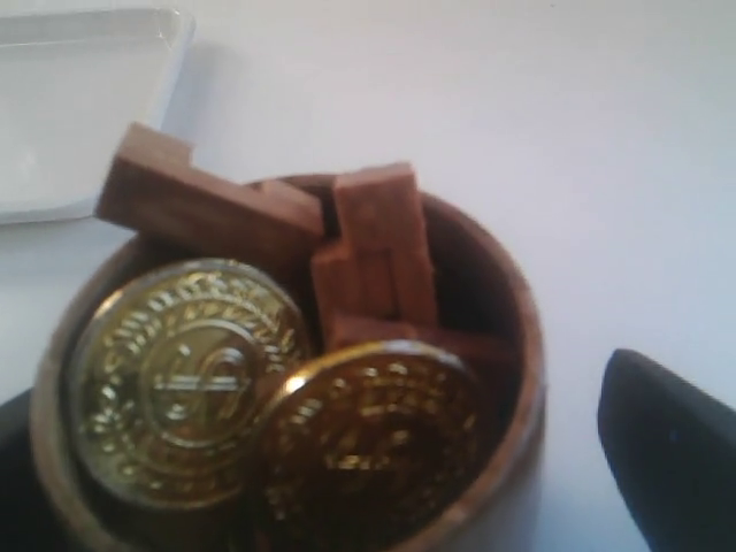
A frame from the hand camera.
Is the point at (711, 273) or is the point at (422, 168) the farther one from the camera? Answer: The point at (422, 168)
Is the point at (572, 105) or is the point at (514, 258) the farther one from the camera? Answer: The point at (572, 105)
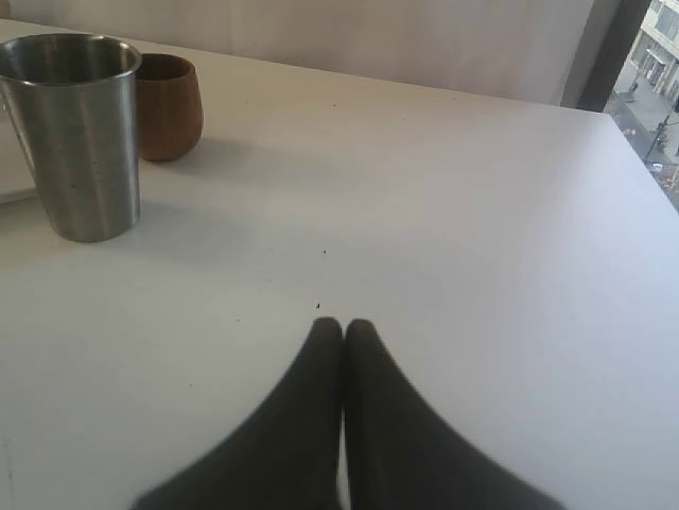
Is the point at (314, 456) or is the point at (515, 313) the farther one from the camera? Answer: The point at (515, 313)
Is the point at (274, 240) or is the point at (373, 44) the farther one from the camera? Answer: The point at (373, 44)
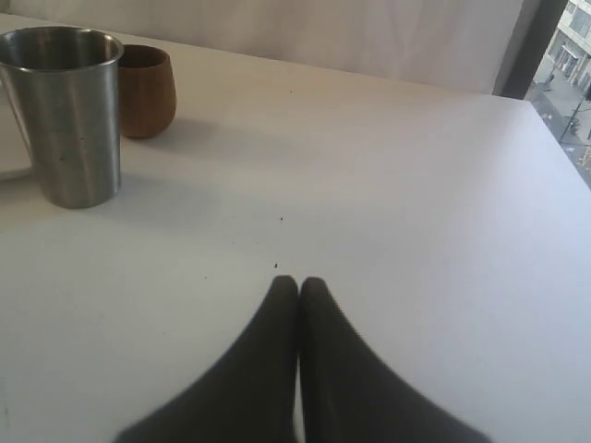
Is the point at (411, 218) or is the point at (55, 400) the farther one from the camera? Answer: The point at (411, 218)
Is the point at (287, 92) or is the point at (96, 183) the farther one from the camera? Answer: The point at (287, 92)
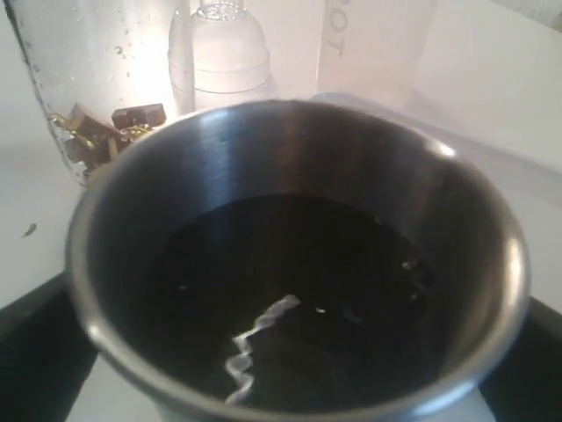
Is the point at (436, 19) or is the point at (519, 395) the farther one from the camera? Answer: The point at (436, 19)
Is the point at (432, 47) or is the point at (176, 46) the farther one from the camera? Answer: The point at (432, 47)
